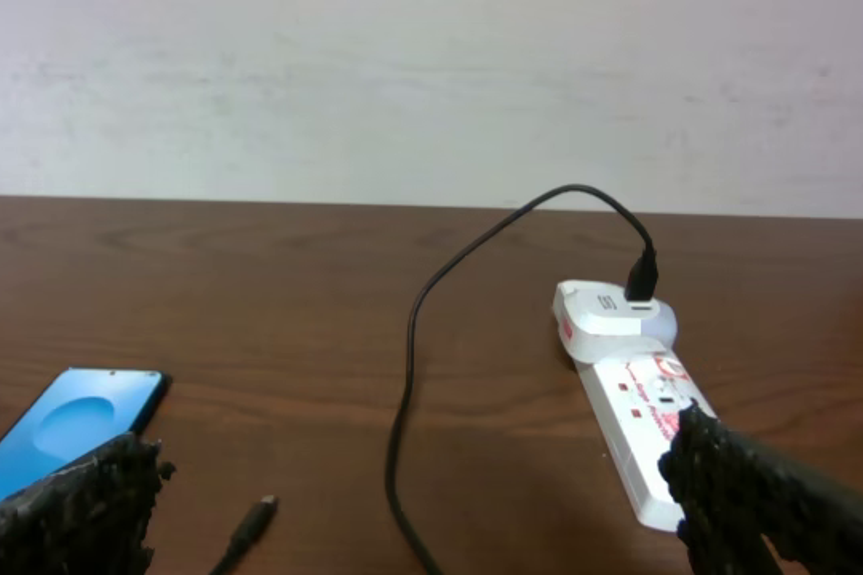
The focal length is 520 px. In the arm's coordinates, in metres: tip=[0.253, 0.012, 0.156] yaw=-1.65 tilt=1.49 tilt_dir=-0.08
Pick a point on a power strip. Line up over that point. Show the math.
Power strip: pixel (619, 333)
Where the gripper would land: below the image
Error right in the image ≈ 0.140 m
Error up in the image ≈ 0.205 m
Image right, in the arm's axes = (cos(yaw), sin(yaw)) = (cos(-1.65), sin(-1.65)) = (-0.079, -0.997)
Image up, in the arm's axes = (-sin(yaw), cos(yaw)) = (0.997, -0.079)
Move = error right × image right + error up × image up = 0.140 × (-0.079, -0.997) + 0.205 × (0.997, -0.079) = (0.193, -0.156) m
Goal = tip + move = (0.253, 0.012) + (0.193, -0.156) = (0.446, -0.144) m
Distance to move = √(0.193² + (-0.156)²) = 0.248 m
Lined up to begin with (within 0.02 m)? 0.248 ≥ 0.02, so no
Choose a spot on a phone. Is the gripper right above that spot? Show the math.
Phone: pixel (98, 404)
Where the gripper would land: below the image
Error right in the image ≈ -0.184 m
Error up in the image ≈ 0.175 m
Image right, in the arm's axes = (cos(yaw), sin(yaw)) = (cos(-1.65), sin(-1.65)) = (-0.079, -0.997)
Image up, in the arm's axes = (-sin(yaw), cos(yaw)) = (0.997, -0.079)
Move = error right × image right + error up × image up = -0.184 × (-0.079, -0.997) + 0.175 × (0.997, -0.079) = (0.189, 0.170) m
Goal = tip + move = (0.253, 0.012) + (0.189, 0.170) = (0.442, 0.182) m
Distance to move = √(0.189² + 0.170²) = 0.254 m
Lined up (within 0.02 m)? 0.254 ≥ 0.02, so no
